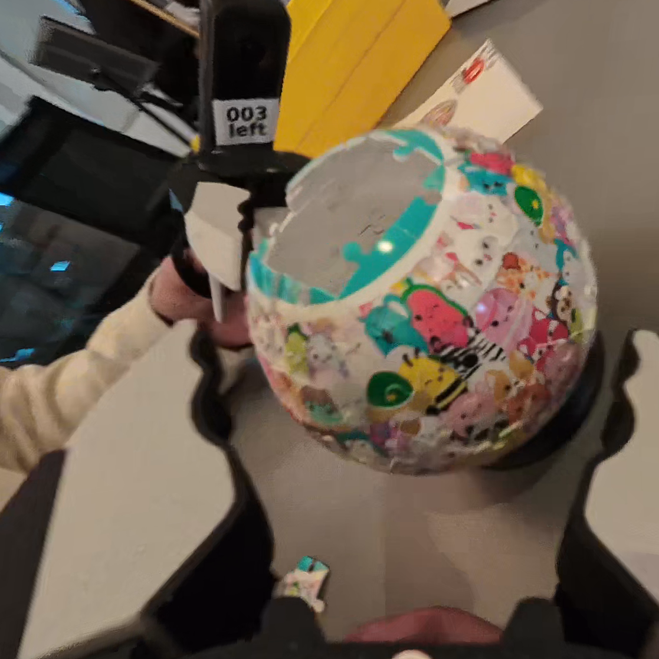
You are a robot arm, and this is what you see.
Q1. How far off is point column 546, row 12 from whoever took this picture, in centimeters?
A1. about 35.4 centimeters

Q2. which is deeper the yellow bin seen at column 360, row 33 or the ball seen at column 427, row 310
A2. the yellow bin

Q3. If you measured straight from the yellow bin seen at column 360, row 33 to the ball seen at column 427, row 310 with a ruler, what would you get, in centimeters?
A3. about 42.7 centimeters

